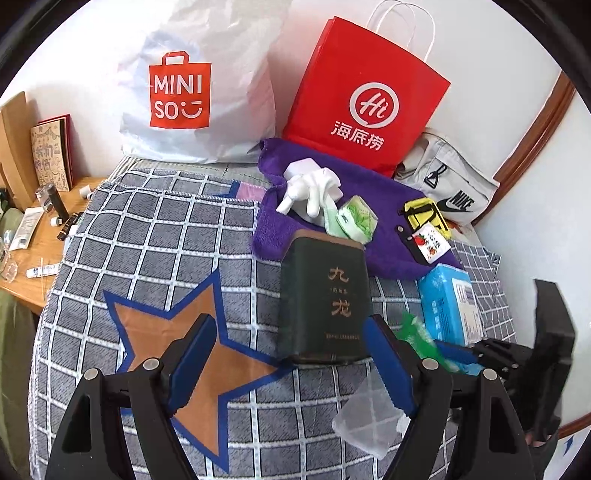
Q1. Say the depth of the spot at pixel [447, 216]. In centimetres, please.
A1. around 49.1 cm

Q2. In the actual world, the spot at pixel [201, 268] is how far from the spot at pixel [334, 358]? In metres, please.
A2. around 0.162 m

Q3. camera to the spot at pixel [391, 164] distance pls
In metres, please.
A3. around 0.411 m

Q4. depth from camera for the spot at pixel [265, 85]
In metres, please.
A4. around 0.264 m

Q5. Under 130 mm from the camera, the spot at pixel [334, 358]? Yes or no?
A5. no

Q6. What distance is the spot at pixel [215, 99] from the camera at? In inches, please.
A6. around 8.7 in

